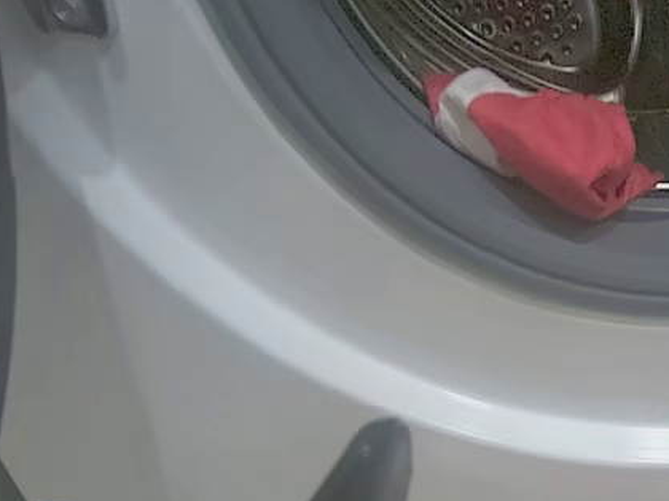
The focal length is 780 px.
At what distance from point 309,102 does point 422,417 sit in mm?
149

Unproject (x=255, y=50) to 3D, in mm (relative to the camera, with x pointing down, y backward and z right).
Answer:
(-68, -309, -24)

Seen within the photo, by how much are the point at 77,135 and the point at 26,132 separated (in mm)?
17

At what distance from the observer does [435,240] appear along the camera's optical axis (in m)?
0.334

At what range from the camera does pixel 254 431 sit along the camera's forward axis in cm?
40.4

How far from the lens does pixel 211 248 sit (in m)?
0.363

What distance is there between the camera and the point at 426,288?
350mm

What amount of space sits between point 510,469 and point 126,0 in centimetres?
24.8

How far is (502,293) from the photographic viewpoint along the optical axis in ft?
1.117

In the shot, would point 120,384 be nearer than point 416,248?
No

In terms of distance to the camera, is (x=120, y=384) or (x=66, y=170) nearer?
(x=66, y=170)

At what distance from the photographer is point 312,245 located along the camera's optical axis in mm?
352

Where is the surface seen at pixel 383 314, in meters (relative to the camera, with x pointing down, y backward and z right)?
(0.028, -0.362, 0.021)

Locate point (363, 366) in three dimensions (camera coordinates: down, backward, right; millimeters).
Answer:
(53, -375, 12)

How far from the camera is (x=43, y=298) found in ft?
1.257

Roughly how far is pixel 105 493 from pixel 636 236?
0.324 metres

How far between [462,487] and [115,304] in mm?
179

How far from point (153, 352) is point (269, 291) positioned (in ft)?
0.200

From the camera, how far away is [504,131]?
340 millimetres

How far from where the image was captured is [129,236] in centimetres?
35.2

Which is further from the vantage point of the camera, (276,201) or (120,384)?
(120,384)
